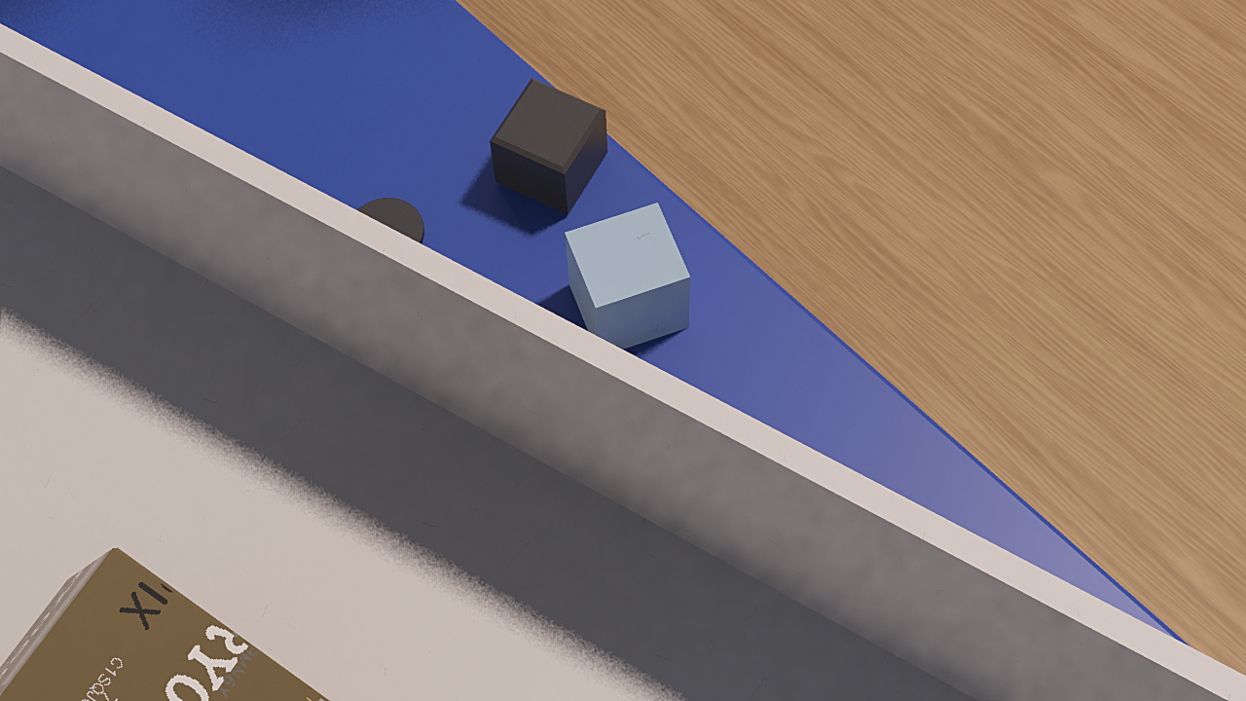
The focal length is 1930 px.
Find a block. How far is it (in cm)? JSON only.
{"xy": [629, 277], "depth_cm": 48.4}
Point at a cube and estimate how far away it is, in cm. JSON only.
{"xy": [549, 145], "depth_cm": 50.7}
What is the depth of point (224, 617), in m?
0.468
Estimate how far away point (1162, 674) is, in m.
0.387
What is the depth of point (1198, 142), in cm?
164.2
